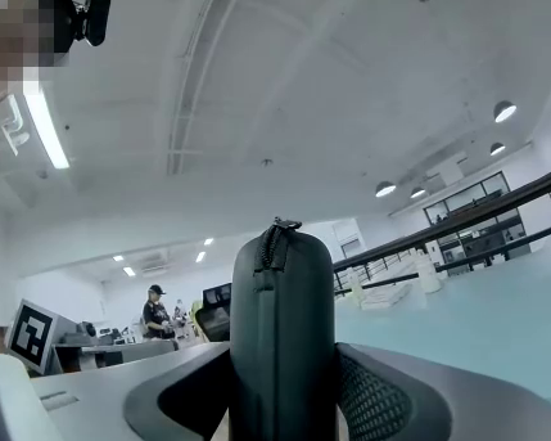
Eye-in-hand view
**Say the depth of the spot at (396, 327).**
0.53 m

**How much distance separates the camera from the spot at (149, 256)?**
6.45 m

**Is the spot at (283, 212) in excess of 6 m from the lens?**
no

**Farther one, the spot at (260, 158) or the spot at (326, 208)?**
the spot at (326, 208)

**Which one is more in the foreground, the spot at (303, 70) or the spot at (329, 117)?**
the spot at (303, 70)

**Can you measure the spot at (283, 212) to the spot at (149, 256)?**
5.42 m

